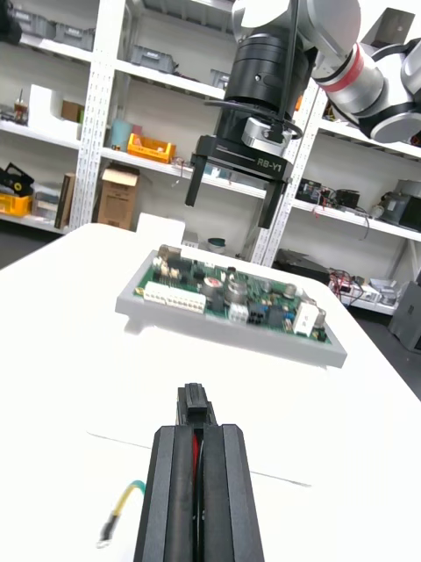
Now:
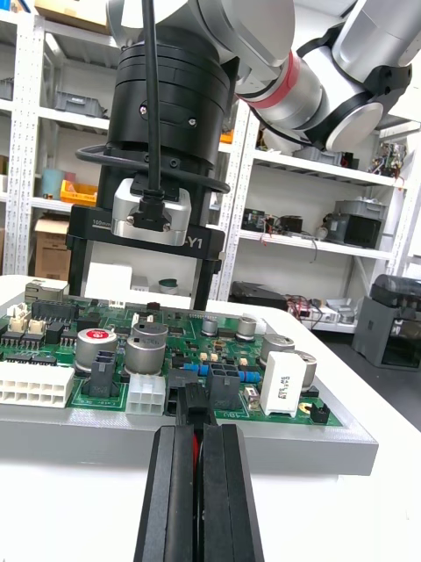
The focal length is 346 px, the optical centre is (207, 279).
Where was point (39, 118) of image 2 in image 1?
[115, 71]
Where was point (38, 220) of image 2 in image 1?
[105, 170]
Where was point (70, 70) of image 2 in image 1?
[147, 21]
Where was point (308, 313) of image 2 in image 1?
[349, 289]
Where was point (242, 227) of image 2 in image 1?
[296, 197]
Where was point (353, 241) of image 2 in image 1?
[409, 223]
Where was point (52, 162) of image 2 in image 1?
[121, 113]
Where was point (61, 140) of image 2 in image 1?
[132, 92]
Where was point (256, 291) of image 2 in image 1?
[300, 261]
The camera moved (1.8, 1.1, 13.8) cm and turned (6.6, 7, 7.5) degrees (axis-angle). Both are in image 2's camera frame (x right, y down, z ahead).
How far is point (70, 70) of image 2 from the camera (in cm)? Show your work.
Same point in image 1: (147, 21)
Lens distortion: too large to triangulate
Depth ≈ 248.4 cm
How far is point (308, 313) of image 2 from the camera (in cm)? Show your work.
Same point in image 1: (349, 289)
Lens distortion: small
Corrected for the turn = (349, 289) rotated by (-6.6, -7, -7.5) degrees = (305, 313)
Parallax in x = 305 - 308 = -3 px, too small to triangulate
Depth ≈ 284.3 cm
